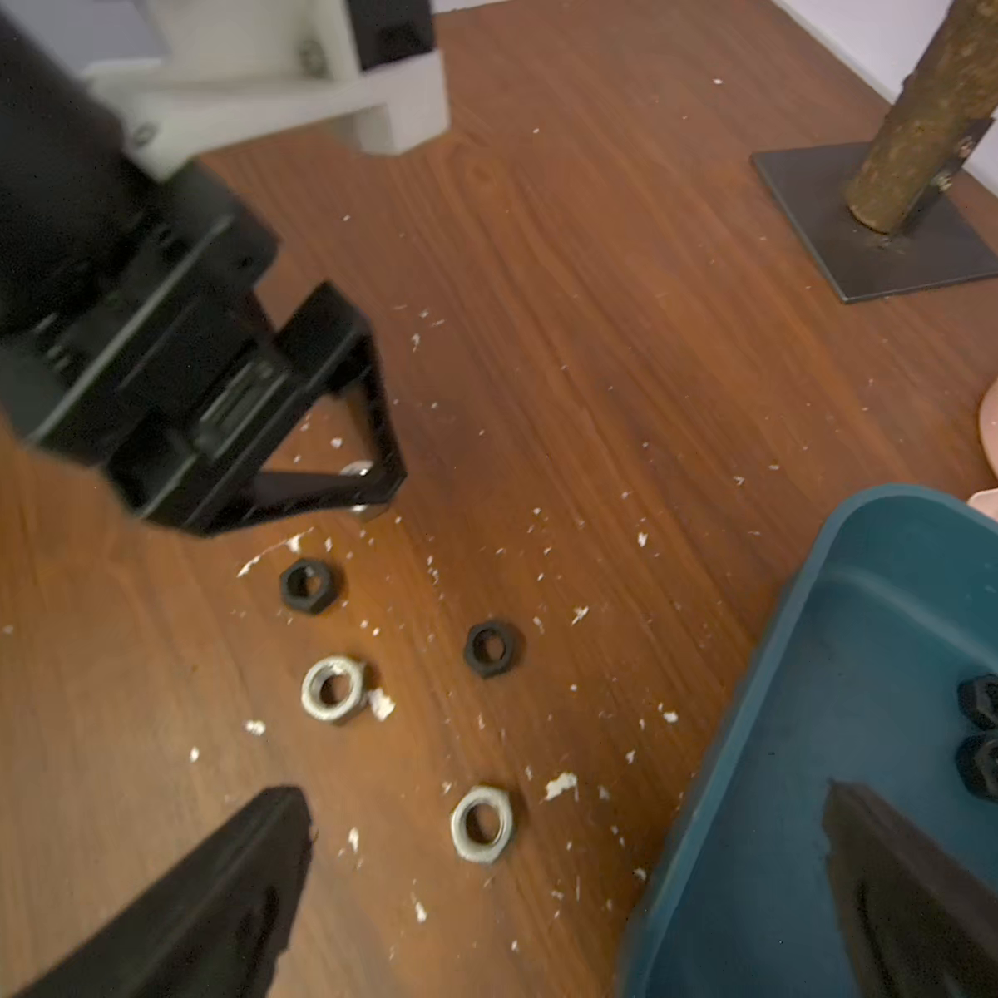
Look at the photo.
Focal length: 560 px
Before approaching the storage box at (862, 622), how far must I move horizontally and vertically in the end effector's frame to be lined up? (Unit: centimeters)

Right 15.4 cm, down 8.9 cm.

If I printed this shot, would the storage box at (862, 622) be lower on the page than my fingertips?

No.

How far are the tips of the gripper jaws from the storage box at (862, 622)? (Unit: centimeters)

24.5 cm.

